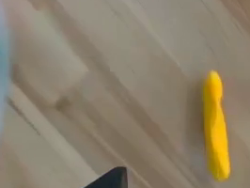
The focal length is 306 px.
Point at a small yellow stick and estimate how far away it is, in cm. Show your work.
Location: (215, 128)
Edge pixels: (209, 72), (220, 182)
Size in the image = √((220 − 209)² + (182 − 72)²) = 111 px
True size ≈ 6.8 cm
Depth = focal length × true size / size in the image = 306 × 6.8 / 111 = 18.7 cm
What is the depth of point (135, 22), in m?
0.187
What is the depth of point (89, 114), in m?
0.199
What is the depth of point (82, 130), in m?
0.202
